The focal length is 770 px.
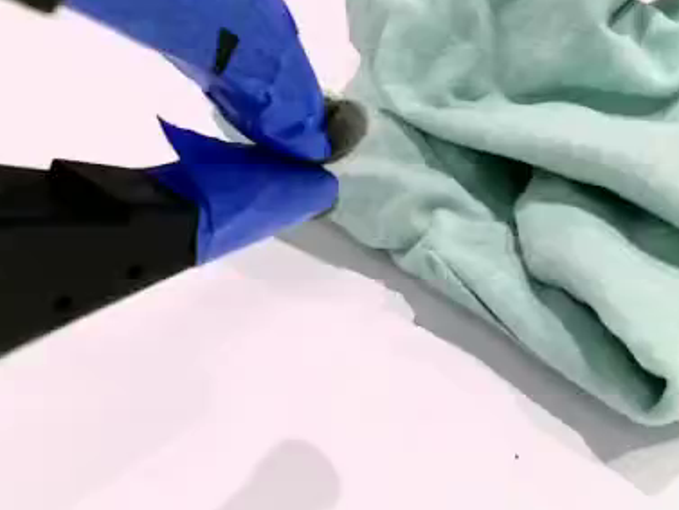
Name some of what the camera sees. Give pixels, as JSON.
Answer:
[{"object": "tshirt", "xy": [631, 150]}]

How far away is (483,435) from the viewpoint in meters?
0.14

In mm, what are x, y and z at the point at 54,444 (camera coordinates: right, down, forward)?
(-52, 38, 154)

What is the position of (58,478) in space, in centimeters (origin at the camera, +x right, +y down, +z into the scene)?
(-4.9, 4.3, 14.8)

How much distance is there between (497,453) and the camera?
0.13m

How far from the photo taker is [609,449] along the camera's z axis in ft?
0.42

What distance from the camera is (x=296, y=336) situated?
0.536ft

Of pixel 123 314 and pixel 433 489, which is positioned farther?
pixel 123 314

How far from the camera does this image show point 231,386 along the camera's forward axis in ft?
0.51

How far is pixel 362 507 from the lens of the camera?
0.13m

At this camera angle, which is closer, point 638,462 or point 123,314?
point 638,462

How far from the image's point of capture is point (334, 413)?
0.478ft

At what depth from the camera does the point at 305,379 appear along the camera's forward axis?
0.503ft

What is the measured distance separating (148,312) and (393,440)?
70 mm

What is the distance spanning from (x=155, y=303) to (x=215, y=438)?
0.05 m
